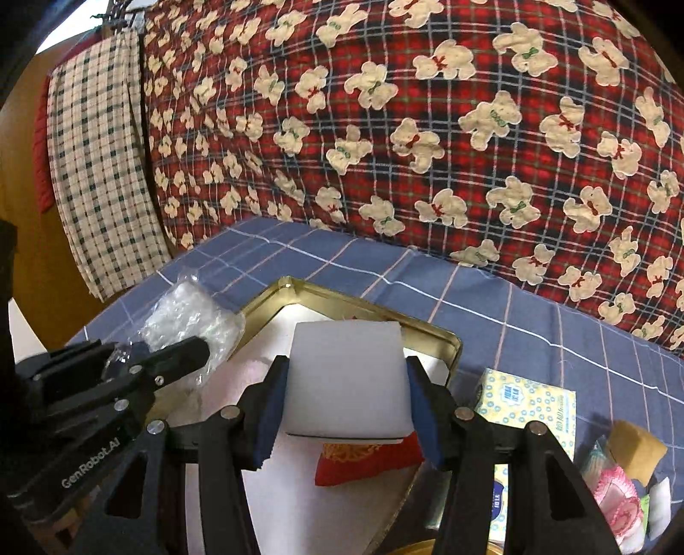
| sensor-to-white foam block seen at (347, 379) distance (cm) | 10.6 |
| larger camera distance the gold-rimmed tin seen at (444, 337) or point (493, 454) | gold-rimmed tin seen at (444, 337) |
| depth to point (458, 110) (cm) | 23.2 |
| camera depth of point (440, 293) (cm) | 33.0 |
